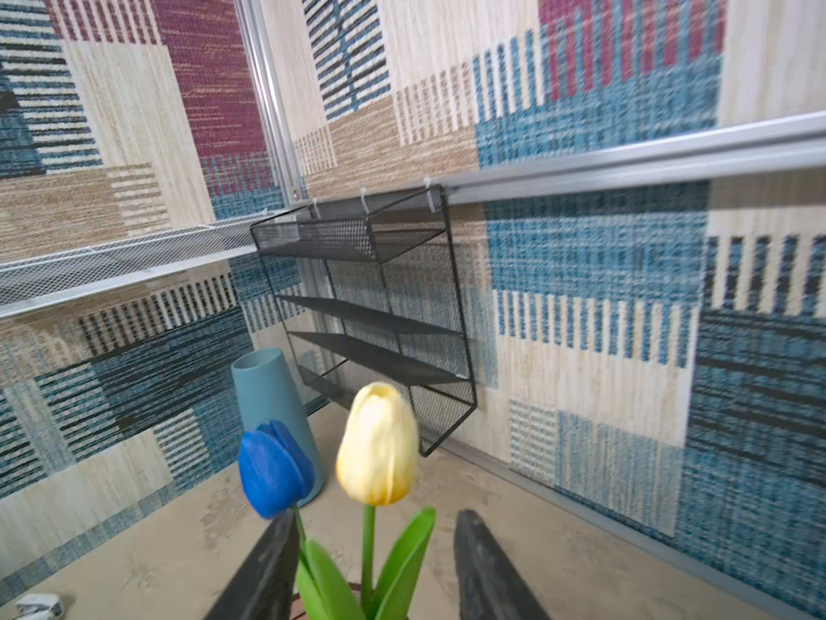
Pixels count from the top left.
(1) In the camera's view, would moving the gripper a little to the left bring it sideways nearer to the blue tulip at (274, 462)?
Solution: yes
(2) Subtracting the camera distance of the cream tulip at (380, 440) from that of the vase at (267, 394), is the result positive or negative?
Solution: positive
